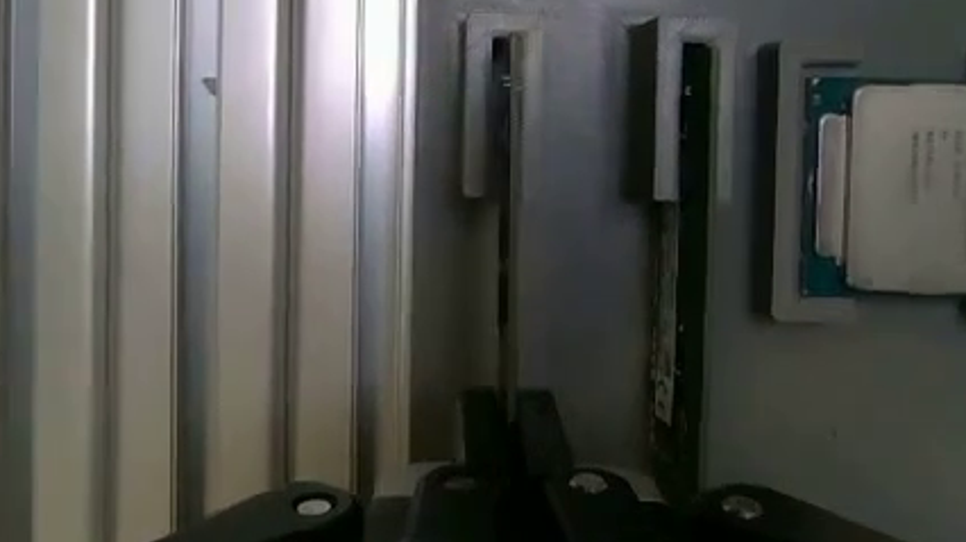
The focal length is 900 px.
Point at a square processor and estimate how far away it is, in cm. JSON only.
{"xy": [928, 175], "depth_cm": 17.8}
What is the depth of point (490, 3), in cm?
19.0
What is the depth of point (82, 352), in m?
0.197
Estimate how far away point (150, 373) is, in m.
0.198
